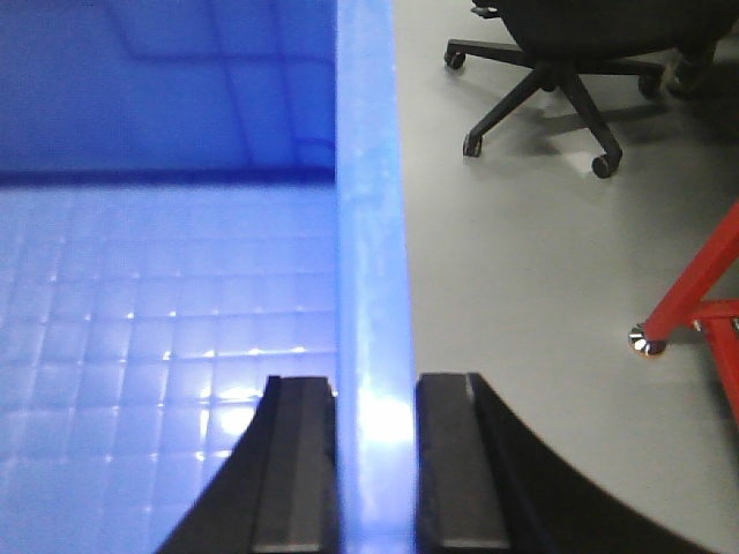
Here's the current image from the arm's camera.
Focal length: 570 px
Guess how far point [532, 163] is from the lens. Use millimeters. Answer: Approximately 1596 mm
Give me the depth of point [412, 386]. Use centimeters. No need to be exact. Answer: Approximately 10 cm
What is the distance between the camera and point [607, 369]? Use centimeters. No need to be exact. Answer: Approximately 128 cm
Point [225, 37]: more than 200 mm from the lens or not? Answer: Yes
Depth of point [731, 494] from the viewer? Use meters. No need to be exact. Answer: Approximately 1.11 m
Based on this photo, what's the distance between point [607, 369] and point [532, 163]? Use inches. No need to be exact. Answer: Approximately 24 in
